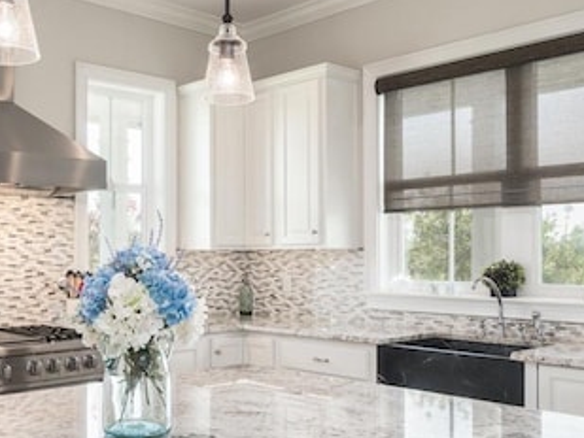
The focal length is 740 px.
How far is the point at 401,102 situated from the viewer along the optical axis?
4297 mm

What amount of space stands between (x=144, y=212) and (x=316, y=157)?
3.77 feet

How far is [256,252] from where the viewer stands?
16.8ft

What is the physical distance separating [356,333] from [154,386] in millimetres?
2457

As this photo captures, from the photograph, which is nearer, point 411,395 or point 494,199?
point 411,395

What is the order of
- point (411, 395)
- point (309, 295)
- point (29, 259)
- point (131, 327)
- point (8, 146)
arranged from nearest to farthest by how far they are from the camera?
point (131, 327) < point (411, 395) < point (8, 146) < point (29, 259) < point (309, 295)

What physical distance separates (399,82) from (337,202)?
0.74 metres

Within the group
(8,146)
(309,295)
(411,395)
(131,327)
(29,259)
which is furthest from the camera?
(309,295)

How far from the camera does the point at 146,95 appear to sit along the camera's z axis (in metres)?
4.67

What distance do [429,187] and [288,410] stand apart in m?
2.47

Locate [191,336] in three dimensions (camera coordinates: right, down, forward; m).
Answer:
(-0.21, 0.25, 1.54)

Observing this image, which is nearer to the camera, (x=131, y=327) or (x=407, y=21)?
(x=131, y=327)

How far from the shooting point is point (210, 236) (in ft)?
15.1

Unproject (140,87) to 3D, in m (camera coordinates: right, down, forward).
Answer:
(-0.93, -0.80, 4.52)

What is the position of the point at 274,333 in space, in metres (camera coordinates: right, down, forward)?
(-0.10, 0.65, 4.20)

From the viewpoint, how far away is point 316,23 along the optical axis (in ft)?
15.5

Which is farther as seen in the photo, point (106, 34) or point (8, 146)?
point (106, 34)

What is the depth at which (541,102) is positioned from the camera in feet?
12.4

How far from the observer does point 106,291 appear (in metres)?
1.47

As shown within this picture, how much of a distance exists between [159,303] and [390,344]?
2.36 m

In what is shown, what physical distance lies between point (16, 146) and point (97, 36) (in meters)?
1.30

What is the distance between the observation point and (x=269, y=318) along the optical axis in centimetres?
477

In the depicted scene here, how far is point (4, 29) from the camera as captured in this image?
164 cm
